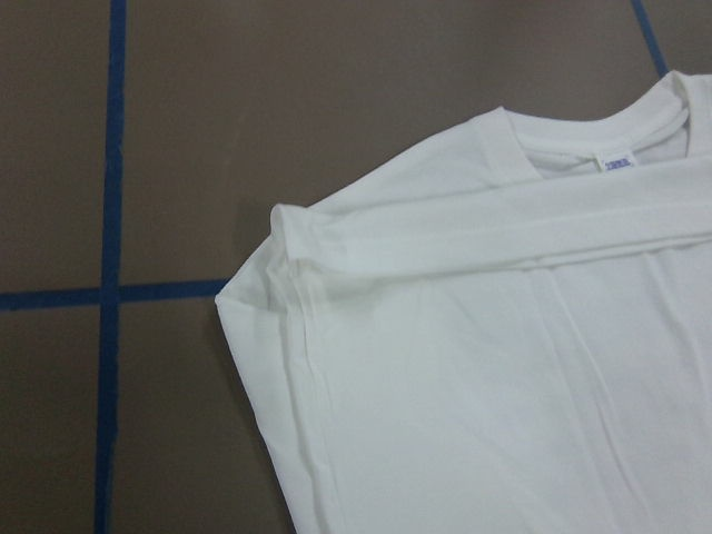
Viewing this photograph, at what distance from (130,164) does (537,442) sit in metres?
0.28

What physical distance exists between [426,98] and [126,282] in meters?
0.23

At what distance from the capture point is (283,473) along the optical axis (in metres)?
0.26

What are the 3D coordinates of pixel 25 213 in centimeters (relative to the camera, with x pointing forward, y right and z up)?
(29.0, -18.6, 3.2)

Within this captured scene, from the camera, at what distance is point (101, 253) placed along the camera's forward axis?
28.9 centimetres

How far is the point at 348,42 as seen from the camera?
14.11 inches

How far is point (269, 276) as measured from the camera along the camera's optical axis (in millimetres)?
289

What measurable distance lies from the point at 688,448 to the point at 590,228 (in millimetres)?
141

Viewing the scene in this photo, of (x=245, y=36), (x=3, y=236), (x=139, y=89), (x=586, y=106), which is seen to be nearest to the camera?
(x=3, y=236)

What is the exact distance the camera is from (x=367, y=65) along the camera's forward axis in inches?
13.98

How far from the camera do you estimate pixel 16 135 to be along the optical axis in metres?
0.30

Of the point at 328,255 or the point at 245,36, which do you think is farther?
the point at 245,36

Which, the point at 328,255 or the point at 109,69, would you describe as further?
the point at 109,69

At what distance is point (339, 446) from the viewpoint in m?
0.27

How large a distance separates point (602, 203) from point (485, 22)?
16.2 cm

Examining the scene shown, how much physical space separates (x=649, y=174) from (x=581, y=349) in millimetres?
142

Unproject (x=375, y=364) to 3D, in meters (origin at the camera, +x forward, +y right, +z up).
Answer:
(0.285, 0.010, -0.052)

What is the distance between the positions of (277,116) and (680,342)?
28.8 centimetres

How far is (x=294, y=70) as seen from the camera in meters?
0.34

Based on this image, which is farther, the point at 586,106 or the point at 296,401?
the point at 586,106

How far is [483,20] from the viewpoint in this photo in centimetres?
38.6

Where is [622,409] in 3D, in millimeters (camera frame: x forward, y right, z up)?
(299, 154, -81)

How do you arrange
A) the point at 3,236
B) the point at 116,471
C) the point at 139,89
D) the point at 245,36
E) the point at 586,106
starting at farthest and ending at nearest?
the point at 586,106
the point at 245,36
the point at 139,89
the point at 3,236
the point at 116,471
